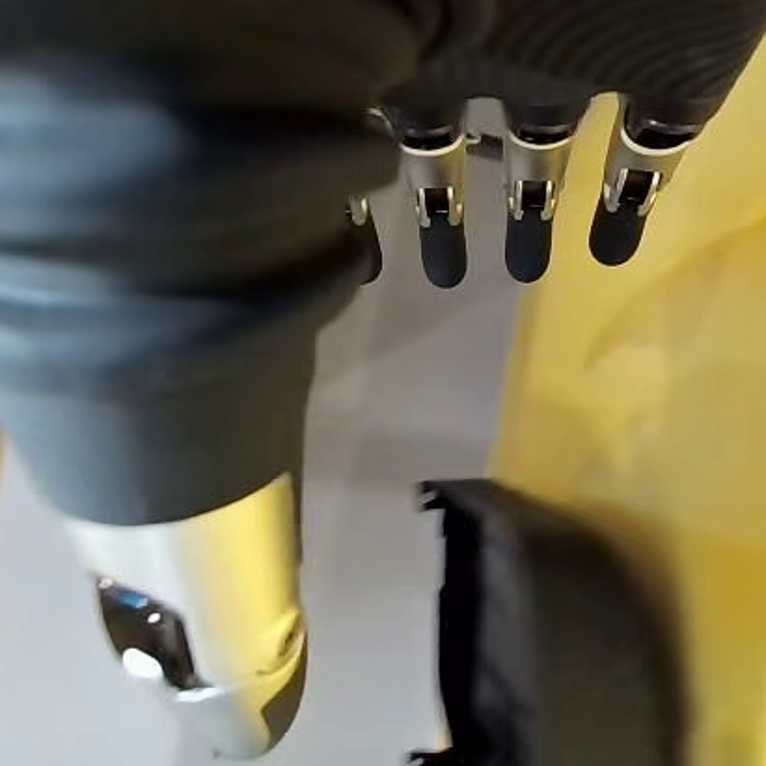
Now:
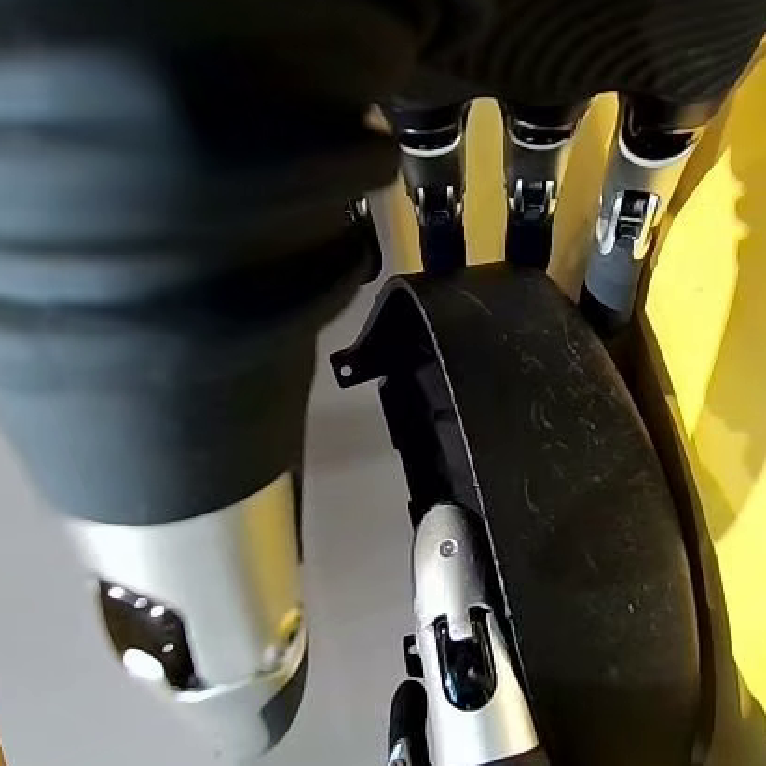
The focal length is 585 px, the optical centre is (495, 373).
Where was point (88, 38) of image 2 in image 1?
on the gripper
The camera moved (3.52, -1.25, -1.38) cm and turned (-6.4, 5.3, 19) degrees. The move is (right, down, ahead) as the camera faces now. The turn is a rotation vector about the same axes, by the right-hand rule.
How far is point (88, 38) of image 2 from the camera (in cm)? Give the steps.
In image 1: it moves with the camera, so can't triangulate
Depth by eye ≈ 4.0 cm
